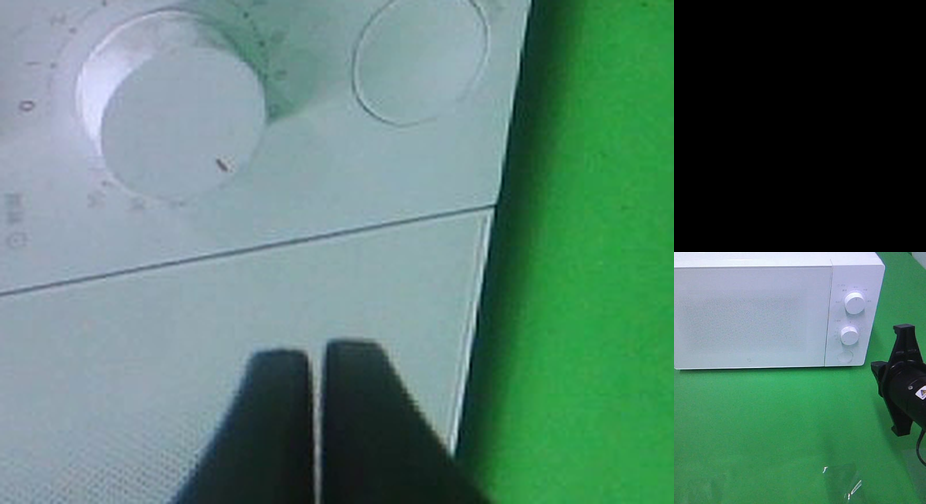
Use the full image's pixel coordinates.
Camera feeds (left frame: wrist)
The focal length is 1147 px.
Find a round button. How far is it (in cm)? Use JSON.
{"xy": [421, 49], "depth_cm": 25.6}
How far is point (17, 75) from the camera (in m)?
0.230
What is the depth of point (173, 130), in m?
0.229
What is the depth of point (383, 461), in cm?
9.2
